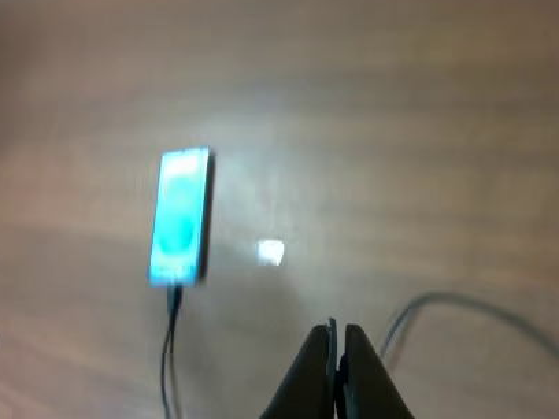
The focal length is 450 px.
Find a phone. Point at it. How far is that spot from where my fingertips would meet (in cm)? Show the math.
Where the fingertips would meet: at (337, 345), depth ≈ 9.5 cm
Phone: at (182, 215), depth ≈ 48.8 cm
Ahead = object depth − fingertip depth = 48.8 − 9.5 = 39.3 cm
Right of the fingertips ≈ -17.1 cm
Down from the fingertips ≈ 0.2 cm
Distance = √(ahead² + right² + down²) = √(39.3² + (-17.1)² + 0.2²) = 42.9 cm
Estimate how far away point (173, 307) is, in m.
0.468
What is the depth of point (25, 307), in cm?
55.1
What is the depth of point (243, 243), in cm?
45.6
